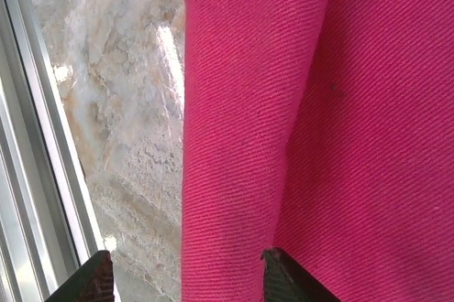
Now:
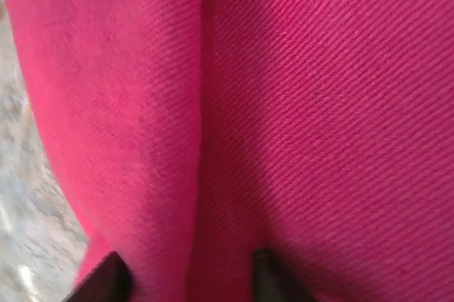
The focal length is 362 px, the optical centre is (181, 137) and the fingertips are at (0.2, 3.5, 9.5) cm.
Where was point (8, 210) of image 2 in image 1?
[130, 119]
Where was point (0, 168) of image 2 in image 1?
[129, 76]
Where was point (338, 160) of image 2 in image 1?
out of view
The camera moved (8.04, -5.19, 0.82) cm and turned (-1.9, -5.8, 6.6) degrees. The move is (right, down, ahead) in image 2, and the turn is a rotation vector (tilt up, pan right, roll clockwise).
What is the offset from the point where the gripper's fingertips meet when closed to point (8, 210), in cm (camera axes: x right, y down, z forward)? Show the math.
Same point in image 1: (130, 119)
Lens distortion: small
Corrected for the turn = (130, 119) rotated by (1.9, 5.8, -6.6) degrees = (164, 111)
Disparity in x = 164 − 8 = 156 px
Pixels from centre = 164 − 181 = -17 px
Depth = (focal length × move right − pixels from centre × move ahead) ÷ disparity = (362 × 8.04 − (-17) × 0.82) ÷ 156 = (2910.48 − (-13.94)) ÷ 156 = 2924.42 ÷ 156 = 18.7 cm
Right of the camera = (x − centre x) × depth ÷ focal length = (8 − 181) × 18.7 ÷ 362 = -8.9 cm
Down from the camera = (y − centre y) × depth ÷ focal length = (210 − 137) × 18.7 ÷ 362 = 3.8 cm
From the fingertips = (right, down, depth) − fingertips = (-8.9, 3.8, 18.7) − (0.2, 3.5, 9.5) = (-9.1, 0.3, 9.2) cm
Is that point where the fingertips would close? no
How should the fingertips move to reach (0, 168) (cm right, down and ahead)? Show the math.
Same point in image 1: (129, 76)
Lens distortion: small
Corrected for the turn = (129, 76) rotated by (1.9, 5.8, -6.6) degrees = (158, 69)
Disparity in x = 158 − 0 = 158 px
Pixels from centre = 158 − 181 = -23 px
Depth = (focal length × move right − pixels from centre × move ahead) ÷ disparity = (362 × 8.04 − (-23) × 0.82) ÷ 158 = (2910.48 − (-18.86)) ÷ 158 = 2929.34 ÷ 158 = 18.5 cm
Right of the camera ≈ -9.4 cm
Down from the camera ≈ 1.6 cm
From the fingertips = (right, down, depth) − fingertips = (-9.4, 1.6, 18.5) − (0.2, 3.5, 9.5) = (-9.6, -1.9, 9.0) cm
Is that point where the fingertips would close? no
